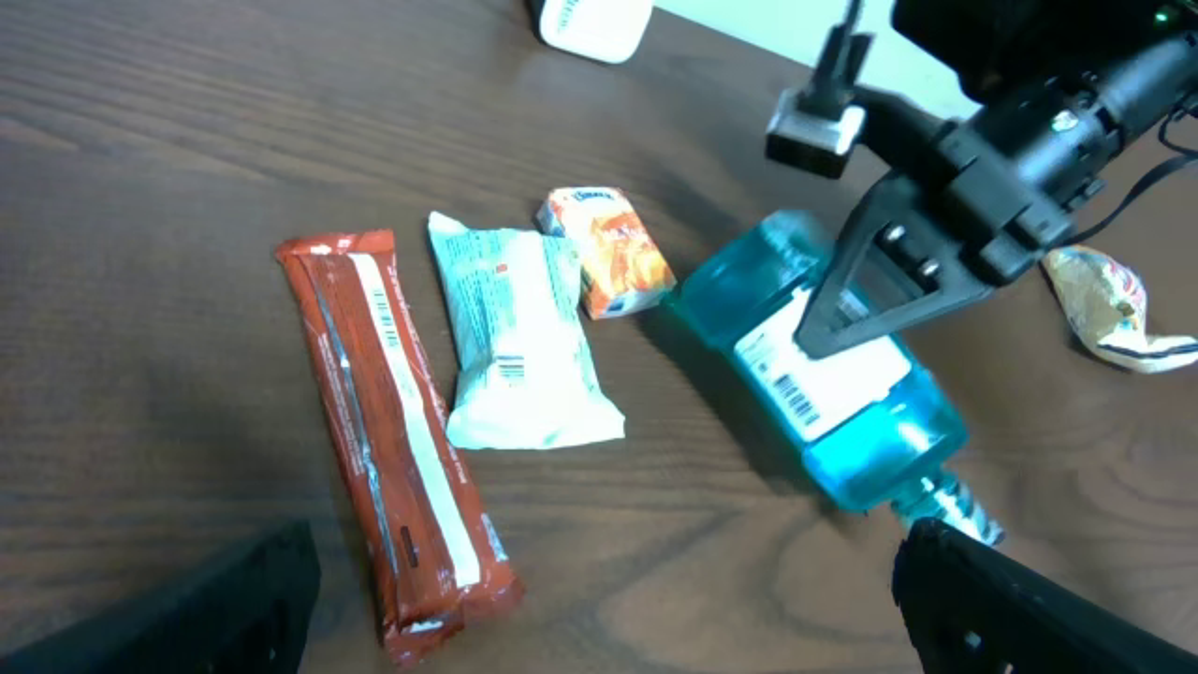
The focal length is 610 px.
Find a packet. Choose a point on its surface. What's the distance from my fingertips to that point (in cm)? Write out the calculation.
Where the fingertips would meet: at (596, 553), depth ≈ 9.5 cm
Packet: at (534, 405), depth ≈ 24.9 cm
Ahead = object depth - fingertip depth = 24.9 - 9.5 = 15.4 cm
Right of the fingertips ≈ -2.7 cm
Down from the fingertips ≈ -0.6 cm
Total distance = √(ahead² + right² + down²) = √(15.4² + (-2.7)² + (-0.6)²) = 15.6 cm
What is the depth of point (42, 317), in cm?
21.1
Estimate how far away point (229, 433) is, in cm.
21.8
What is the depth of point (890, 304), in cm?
26.0
